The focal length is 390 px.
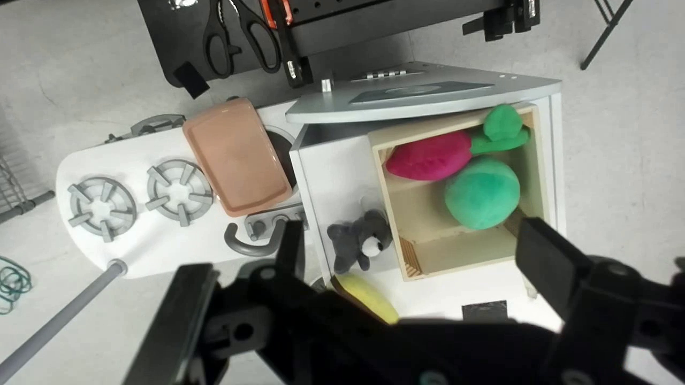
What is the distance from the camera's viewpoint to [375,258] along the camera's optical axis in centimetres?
41.7

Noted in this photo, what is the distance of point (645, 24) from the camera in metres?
1.092

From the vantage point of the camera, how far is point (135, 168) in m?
0.804

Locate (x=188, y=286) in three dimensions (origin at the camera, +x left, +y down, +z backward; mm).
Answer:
(41, 25, -105)

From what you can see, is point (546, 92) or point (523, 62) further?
point (523, 62)

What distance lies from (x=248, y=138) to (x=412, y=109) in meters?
0.516

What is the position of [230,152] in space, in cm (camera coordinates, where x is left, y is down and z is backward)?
(22.2, -7.9, -78.3)

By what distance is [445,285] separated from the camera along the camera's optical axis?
16.83 inches

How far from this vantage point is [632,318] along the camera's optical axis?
0.290 feet

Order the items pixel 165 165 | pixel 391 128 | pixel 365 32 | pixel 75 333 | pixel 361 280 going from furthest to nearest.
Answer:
pixel 75 333 → pixel 165 165 → pixel 365 32 → pixel 361 280 → pixel 391 128

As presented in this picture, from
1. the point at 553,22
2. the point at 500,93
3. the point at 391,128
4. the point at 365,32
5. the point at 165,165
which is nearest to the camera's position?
the point at 500,93

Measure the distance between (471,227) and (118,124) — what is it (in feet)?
4.135

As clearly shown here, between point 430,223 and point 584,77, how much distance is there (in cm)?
102.7

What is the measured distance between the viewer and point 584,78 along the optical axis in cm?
114.5

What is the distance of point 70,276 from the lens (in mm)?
1472

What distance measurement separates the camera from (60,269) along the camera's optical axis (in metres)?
1.460

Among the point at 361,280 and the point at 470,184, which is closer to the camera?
the point at 470,184

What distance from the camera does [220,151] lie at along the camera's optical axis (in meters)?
0.783

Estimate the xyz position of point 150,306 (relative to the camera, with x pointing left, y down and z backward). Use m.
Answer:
(0.724, 0.434, -1.485)

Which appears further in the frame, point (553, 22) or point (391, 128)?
point (553, 22)

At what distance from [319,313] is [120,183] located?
2.810 ft

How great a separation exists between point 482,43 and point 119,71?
1.087 meters

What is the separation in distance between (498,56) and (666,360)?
1.159 m
